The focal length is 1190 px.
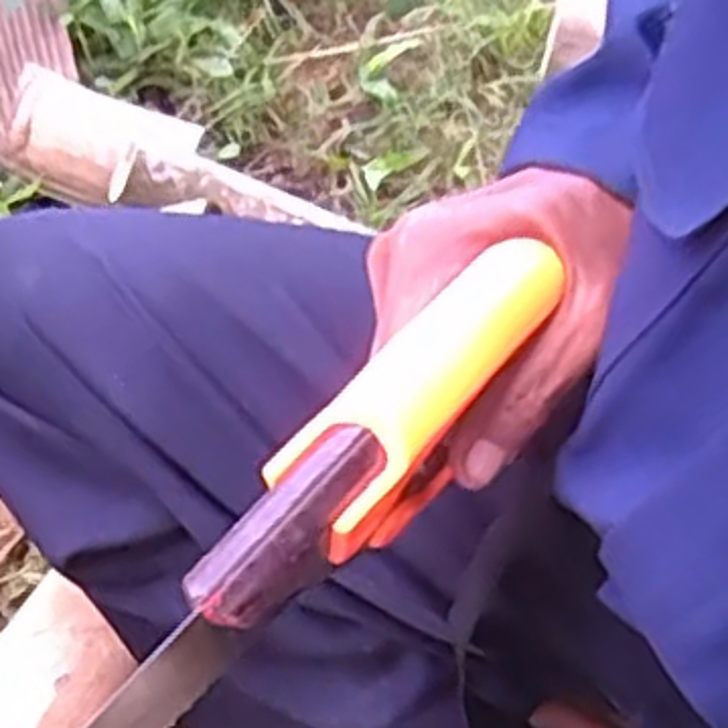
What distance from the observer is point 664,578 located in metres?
0.302

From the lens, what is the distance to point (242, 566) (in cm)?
31.6

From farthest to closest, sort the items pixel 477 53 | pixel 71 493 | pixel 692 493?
pixel 477 53
pixel 71 493
pixel 692 493

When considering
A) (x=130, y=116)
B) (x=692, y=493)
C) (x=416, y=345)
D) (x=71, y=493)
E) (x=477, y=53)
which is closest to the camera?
(x=692, y=493)

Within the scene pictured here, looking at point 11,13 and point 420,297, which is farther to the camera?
point 11,13

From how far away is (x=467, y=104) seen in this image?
0.918 meters

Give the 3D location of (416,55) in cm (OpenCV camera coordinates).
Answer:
(3.8, -23.0, 93.3)

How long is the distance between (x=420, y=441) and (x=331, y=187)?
576mm

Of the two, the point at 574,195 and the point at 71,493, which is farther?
the point at 71,493

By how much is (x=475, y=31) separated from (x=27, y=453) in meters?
0.570

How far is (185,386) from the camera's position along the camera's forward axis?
51.0cm

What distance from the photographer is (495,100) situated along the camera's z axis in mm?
931

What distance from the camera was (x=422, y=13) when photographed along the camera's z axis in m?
0.951

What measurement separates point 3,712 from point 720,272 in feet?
1.382

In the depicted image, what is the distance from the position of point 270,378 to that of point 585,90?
17.8 centimetres

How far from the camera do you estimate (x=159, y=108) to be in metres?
0.882

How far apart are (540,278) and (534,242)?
0.011m

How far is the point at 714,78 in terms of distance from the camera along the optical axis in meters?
0.295

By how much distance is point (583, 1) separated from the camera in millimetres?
919

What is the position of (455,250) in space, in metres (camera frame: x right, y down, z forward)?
(0.027, -0.033, 0.363)

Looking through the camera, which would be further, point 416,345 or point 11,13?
point 11,13

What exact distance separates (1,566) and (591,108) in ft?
1.540

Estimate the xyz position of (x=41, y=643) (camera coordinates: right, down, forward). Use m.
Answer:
(-0.165, 0.143, 0.592)
